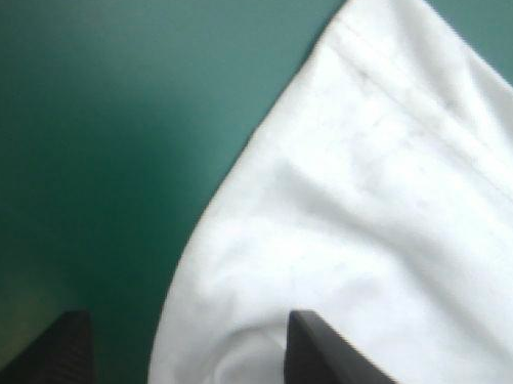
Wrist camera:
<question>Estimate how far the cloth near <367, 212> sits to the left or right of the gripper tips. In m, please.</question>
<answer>right by 0.05</answer>
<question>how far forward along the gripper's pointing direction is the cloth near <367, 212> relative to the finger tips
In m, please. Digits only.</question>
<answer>0.03</answer>
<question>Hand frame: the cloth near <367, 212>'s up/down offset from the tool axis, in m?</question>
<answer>up by 0.02</answer>
